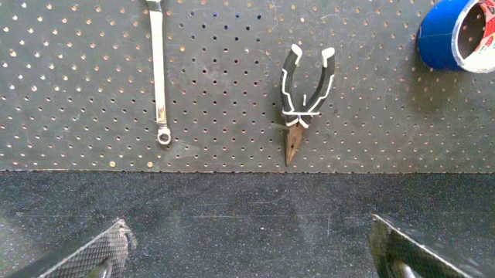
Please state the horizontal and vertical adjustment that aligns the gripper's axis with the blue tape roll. 207 mm to the right, 67 mm up
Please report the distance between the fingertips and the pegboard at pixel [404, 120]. About 348 mm
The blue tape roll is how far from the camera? About 275 mm
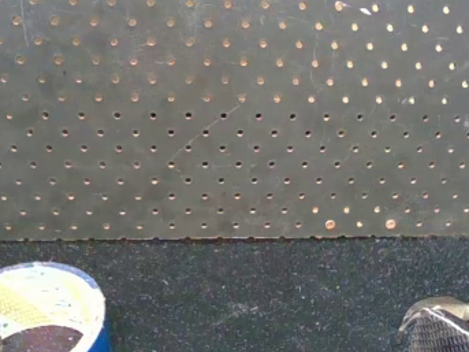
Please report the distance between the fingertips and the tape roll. About 204 mm
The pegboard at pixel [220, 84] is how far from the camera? About 318 mm
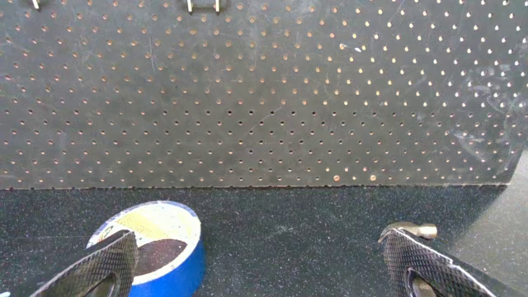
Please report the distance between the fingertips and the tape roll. About 204 mm
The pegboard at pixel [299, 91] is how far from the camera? About 318 mm
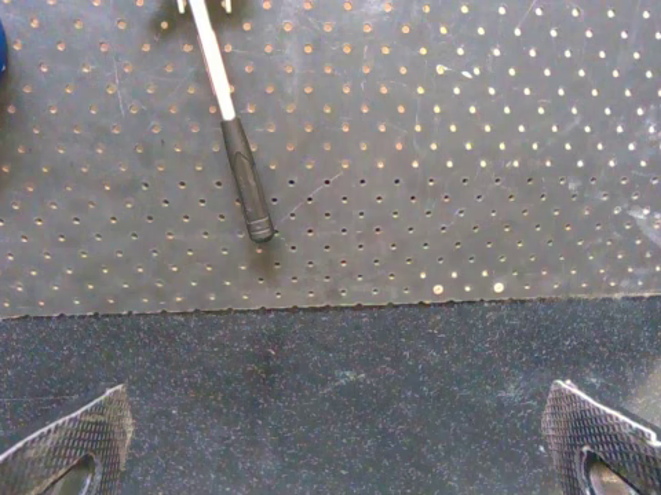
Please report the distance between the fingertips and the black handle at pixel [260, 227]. About 227 mm
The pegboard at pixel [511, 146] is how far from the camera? About 325 mm
